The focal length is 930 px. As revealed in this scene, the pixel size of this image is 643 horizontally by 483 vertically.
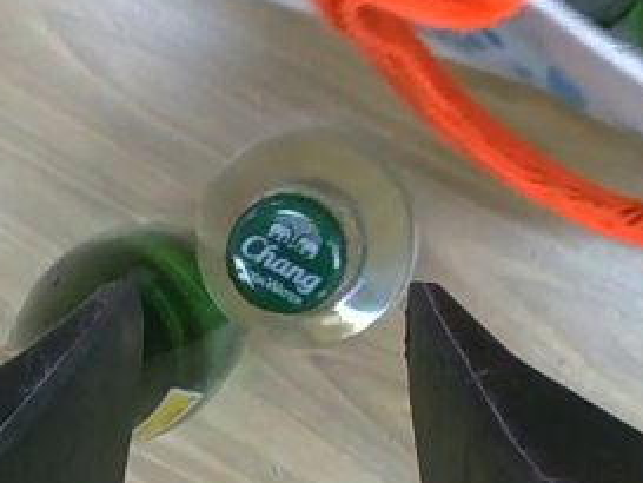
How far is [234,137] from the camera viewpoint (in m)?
0.372

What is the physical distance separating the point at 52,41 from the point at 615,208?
0.238 meters

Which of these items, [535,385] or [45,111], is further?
[45,111]

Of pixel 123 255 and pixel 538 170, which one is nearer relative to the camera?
pixel 538 170

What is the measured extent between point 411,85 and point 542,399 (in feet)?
0.296

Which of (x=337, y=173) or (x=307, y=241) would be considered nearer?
(x=307, y=241)

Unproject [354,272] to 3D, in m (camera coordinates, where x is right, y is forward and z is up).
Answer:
(0.008, 0.217, -0.007)

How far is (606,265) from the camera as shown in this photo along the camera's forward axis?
36.7 centimetres

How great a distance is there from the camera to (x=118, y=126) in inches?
14.74

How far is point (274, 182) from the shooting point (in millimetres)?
232

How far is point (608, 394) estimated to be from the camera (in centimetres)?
37.0

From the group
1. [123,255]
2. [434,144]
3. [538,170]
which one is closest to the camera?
[538,170]

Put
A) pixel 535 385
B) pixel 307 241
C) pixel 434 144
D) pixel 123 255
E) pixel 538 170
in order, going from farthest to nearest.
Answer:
pixel 434 144, pixel 123 255, pixel 538 170, pixel 307 241, pixel 535 385

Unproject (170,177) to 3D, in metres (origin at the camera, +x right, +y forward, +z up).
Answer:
(-0.061, 0.374, 0.026)

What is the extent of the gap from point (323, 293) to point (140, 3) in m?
0.211

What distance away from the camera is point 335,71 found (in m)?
0.368

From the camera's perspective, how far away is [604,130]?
14.30 inches

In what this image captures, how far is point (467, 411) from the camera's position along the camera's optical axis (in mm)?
95

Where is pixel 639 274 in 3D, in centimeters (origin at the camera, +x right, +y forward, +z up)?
(12.5, 36.7, -1.3)

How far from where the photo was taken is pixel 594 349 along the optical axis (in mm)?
369

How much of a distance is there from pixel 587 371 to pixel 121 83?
219mm

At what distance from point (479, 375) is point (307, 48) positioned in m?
0.282

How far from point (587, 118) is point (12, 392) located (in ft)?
0.998
